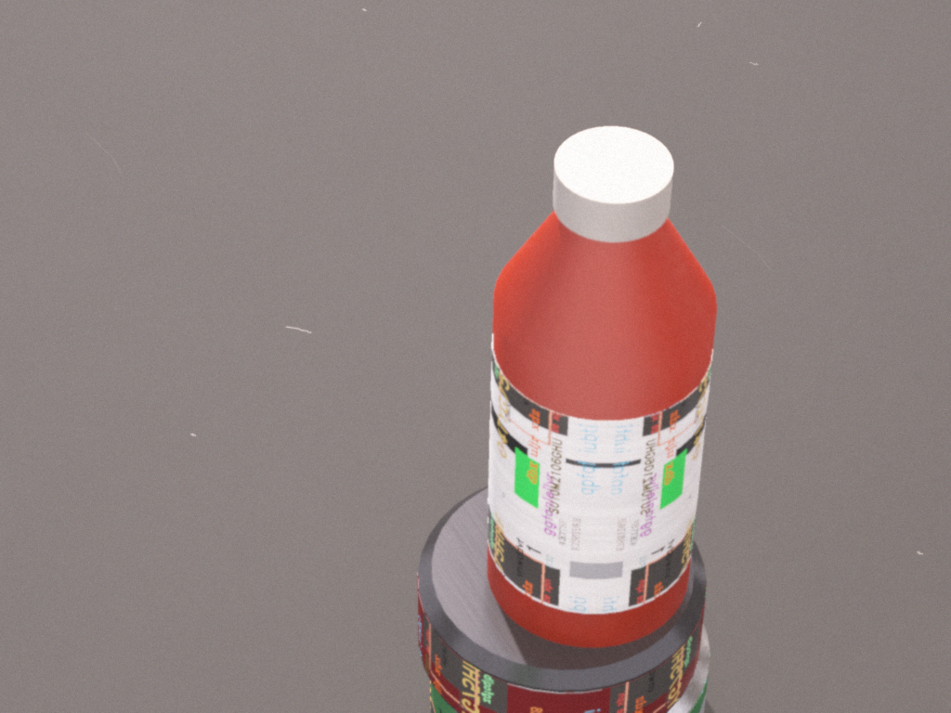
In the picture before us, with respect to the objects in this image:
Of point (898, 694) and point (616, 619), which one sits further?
point (898, 694)

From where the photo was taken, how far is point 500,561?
2.450 ft

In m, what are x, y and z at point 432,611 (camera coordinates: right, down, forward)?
(-0.013, 0.074, 0.761)

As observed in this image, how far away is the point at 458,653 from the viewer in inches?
29.61

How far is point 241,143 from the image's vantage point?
3.341 feet

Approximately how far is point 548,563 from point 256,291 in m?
0.263

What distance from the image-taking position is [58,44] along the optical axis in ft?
3.484

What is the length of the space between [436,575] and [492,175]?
0.274m

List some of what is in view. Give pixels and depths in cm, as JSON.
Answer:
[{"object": "bottle", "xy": [598, 401], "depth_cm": 68.0}]

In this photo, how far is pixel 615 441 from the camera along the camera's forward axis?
690 mm

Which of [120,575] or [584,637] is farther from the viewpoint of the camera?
[120,575]

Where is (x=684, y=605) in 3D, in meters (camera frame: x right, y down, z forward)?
(0.061, 0.072, 0.761)

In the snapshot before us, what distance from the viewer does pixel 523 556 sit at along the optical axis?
0.733 m

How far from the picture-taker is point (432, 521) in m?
0.878

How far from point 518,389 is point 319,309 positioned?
26.9 cm

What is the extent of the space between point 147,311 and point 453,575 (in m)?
0.228

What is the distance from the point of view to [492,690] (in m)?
0.751

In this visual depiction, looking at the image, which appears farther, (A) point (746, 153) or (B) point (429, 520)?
(A) point (746, 153)
